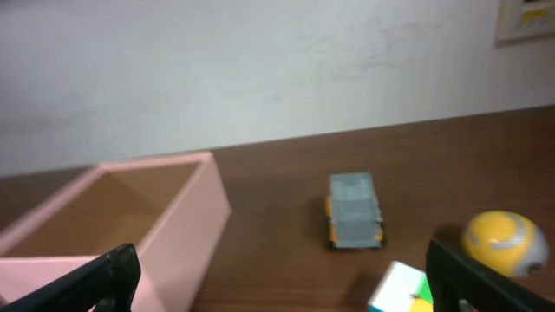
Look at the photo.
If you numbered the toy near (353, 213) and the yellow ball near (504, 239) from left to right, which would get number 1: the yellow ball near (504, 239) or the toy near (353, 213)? the toy
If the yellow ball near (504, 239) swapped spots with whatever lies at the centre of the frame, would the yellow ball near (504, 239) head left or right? left
